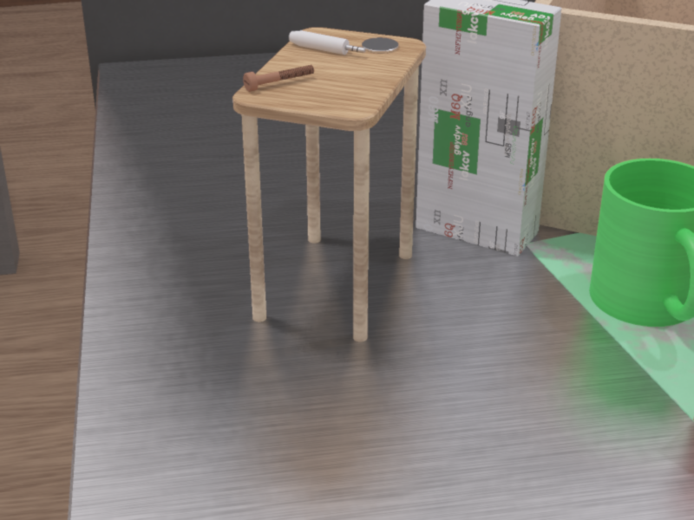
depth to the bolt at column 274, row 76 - 68 cm
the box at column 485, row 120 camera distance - 79 cm
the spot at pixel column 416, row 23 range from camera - 120 cm
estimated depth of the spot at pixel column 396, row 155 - 97 cm
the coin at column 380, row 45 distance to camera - 74 cm
